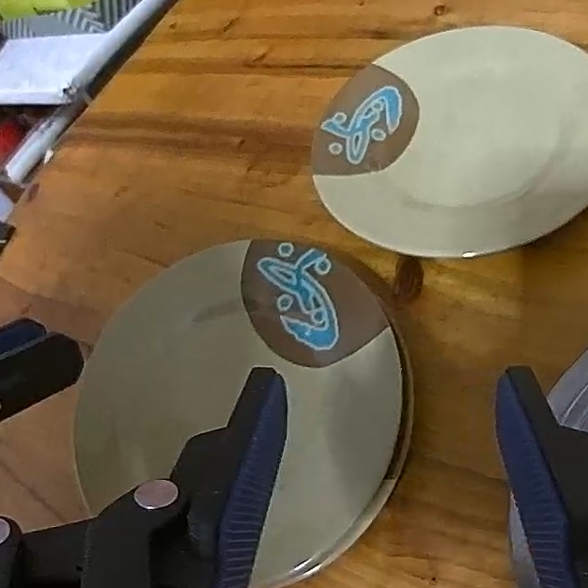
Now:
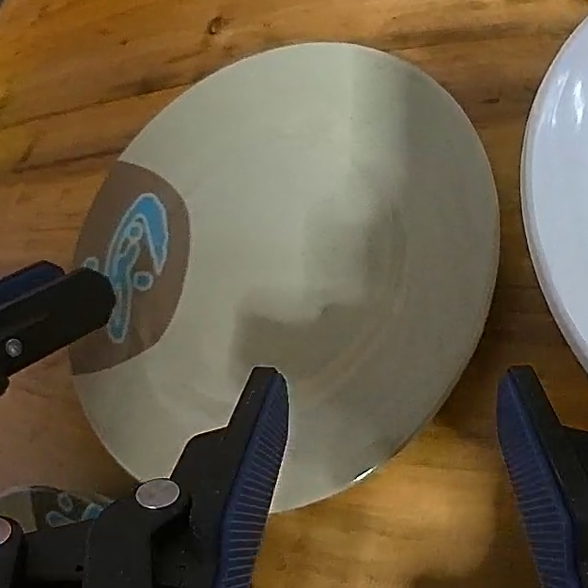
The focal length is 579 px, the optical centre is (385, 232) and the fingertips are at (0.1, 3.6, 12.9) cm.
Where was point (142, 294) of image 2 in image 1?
[376, 142]
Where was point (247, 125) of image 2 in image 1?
[471, 64]
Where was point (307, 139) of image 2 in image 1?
[512, 79]
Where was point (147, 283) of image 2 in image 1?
[381, 136]
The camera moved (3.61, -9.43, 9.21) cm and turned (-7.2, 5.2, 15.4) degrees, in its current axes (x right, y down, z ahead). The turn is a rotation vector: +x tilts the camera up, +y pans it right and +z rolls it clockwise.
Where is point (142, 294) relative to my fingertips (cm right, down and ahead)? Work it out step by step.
Same point in image 1: (376, 142)
Lens distortion: significant, but it mostly cancels in the depth
With the camera's turn undone = (376, 142) rotated by (7.2, -5.2, -15.4) degrees = (288, 79)
Disparity in y = 79 - 294 = -215 px
Pixels from centre = 79 - 232 = -153 px
Depth = (focal length * move down - pixels from centre * move ahead) / disparity = (579 * (-9.43) - (-153) * 9.21) / (-215) = (-5459.97 - (-1409.13)) / (-215) = -4050.84 / (-215) = 18.8 cm
Right of the camera ≈ -8.5 cm
Down from the camera ≈ 2.2 cm
From the fingertips = (right, down, depth) - fingertips = (-8.5, 2.2, 18.8) - (0.1, 3.6, 12.9) = (-8.6, -1.4, 5.9) cm
Is that point where the fingertips would close? no
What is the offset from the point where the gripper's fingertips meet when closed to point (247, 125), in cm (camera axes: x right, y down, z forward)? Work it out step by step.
Same point in image 1: (471, 64)
Lens distortion: small
With the camera's turn undone = (471, 64) rotated by (7.2, -5.2, -15.4) degrees = (362, -27)
Disparity in y = -27 - 125 = -152 px
Pixels from centre = -27 - 232 = -259 px
Depth = (focal length * move down - pixels from centre * move ahead) / disparity = (579 * (-9.43) - (-259) * 9.21) / (-152) = (-5459.97 - (-2385.39)) / (-152) = -3074.58 / (-152) = 20.2 cm
Right of the camera ≈ -5.0 cm
Down from the camera ≈ -3.9 cm
From the fingertips = (right, down, depth) - fingertips = (-5.0, -3.9, 20.2) - (0.1, 3.6, 12.9) = (-5.1, -7.5, 7.3) cm
Is that point where the fingertips would close? no
